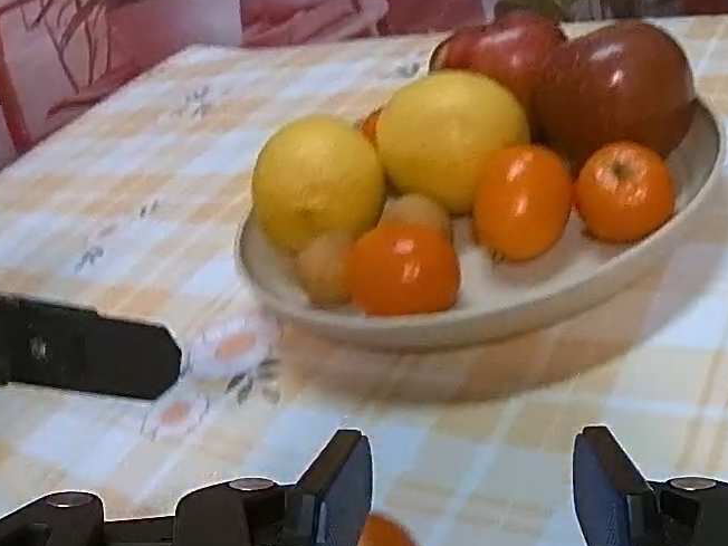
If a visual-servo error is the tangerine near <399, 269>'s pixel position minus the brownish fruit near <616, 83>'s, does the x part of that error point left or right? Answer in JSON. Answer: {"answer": "left"}
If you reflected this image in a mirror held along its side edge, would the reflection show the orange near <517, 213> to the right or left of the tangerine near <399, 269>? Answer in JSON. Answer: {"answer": "left"}
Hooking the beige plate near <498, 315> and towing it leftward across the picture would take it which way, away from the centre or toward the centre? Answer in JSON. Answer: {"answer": "toward the centre"}
